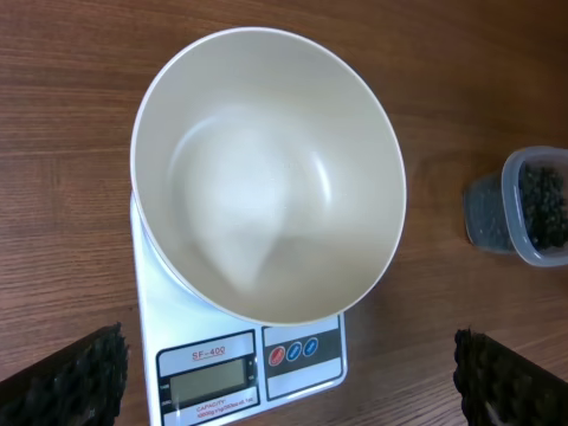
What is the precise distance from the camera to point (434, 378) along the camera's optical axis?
37.2cm

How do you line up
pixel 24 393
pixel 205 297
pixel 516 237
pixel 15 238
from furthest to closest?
pixel 516 237, pixel 15 238, pixel 205 297, pixel 24 393

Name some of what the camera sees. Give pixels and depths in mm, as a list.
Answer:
- scale [310, 356]: 296 mm
- white bowl [276, 178]: 279 mm

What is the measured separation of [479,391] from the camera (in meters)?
0.086

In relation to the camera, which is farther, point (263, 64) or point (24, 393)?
point (263, 64)

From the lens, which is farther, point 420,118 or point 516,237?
point 420,118

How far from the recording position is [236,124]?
26.9 centimetres

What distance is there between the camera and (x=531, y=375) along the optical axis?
69mm

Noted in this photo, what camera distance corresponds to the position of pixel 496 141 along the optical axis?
468 mm

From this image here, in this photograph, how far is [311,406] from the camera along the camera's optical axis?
31.1cm

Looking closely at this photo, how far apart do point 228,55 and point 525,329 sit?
0.453 m

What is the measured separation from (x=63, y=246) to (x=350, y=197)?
19.7 centimetres

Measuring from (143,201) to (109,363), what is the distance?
0.106m

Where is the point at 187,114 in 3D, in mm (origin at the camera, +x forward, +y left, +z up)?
(241, 60, 61)

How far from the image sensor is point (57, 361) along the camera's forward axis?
0.074 metres

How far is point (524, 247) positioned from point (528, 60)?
12.88 inches

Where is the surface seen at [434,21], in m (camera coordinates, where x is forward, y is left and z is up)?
(0.447, -0.179, 0.227)

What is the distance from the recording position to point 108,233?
265mm
